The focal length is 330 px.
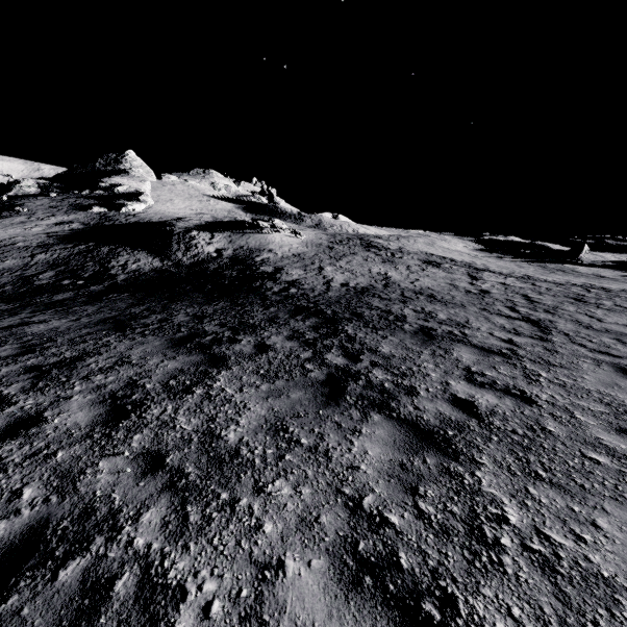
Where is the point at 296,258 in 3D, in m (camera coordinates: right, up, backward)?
(-1.33, 4.21, -25.45)

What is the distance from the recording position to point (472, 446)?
3962mm

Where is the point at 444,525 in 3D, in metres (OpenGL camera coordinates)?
(1.09, -1.77, -2.85)

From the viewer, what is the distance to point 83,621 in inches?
80.2

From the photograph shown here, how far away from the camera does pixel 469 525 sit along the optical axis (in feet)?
9.41

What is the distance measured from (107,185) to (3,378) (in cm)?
6192

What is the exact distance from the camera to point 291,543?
2.61 metres

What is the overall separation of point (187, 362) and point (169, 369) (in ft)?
1.31

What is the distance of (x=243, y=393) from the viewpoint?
512 cm

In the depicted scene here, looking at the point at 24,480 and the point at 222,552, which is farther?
the point at 24,480

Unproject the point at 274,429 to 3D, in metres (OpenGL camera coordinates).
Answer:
(-0.48, -1.43, -4.15)

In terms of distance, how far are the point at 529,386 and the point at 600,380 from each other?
1.59 m

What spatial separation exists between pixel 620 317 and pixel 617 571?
12289mm

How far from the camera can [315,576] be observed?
2373 mm

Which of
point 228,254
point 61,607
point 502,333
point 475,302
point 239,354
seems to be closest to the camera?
point 61,607

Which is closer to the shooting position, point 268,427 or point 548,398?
point 268,427

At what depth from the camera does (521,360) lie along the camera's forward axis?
6.87m

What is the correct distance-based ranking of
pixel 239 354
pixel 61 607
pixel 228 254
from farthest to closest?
pixel 228 254 → pixel 239 354 → pixel 61 607

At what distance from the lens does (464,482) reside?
3.37 m

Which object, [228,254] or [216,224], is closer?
[228,254]

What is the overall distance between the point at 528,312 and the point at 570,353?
176 inches

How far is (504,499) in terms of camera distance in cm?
318

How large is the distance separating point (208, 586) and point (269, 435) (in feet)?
5.87
